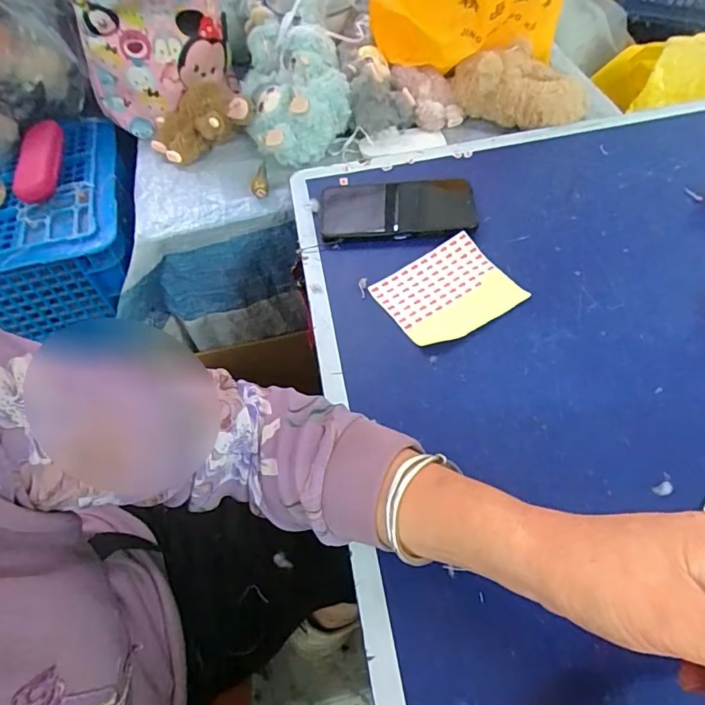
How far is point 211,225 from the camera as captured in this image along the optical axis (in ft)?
1.899

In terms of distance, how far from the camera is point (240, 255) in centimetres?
61.9

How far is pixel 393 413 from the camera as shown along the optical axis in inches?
16.14

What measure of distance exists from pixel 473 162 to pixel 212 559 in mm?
523

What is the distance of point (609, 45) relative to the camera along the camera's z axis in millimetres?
1172

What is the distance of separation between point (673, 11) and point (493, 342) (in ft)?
4.052

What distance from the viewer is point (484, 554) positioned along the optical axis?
0.846ft

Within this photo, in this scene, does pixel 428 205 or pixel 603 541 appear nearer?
pixel 603 541

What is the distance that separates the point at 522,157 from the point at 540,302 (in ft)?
0.705

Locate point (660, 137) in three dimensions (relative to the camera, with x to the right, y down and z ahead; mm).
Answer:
(361, -251, 568)

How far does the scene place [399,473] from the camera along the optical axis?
0.300m

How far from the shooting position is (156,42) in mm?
582

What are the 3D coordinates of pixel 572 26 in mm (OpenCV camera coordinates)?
(530, -784, 1165)

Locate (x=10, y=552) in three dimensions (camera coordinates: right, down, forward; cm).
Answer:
(-17.1, 10.0, 24.3)

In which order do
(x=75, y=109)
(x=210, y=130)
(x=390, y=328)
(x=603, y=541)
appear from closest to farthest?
(x=603, y=541) → (x=390, y=328) → (x=210, y=130) → (x=75, y=109)

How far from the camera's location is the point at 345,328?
1.514 ft

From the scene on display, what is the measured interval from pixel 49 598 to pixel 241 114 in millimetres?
576

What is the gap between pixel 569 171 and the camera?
21.45 inches

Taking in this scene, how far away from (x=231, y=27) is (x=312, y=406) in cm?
64.1

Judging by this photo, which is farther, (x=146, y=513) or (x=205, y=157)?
(x=205, y=157)

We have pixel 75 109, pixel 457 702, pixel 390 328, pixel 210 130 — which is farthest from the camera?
pixel 75 109

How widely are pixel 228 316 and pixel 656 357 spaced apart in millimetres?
528

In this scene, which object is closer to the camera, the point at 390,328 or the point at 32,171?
the point at 390,328
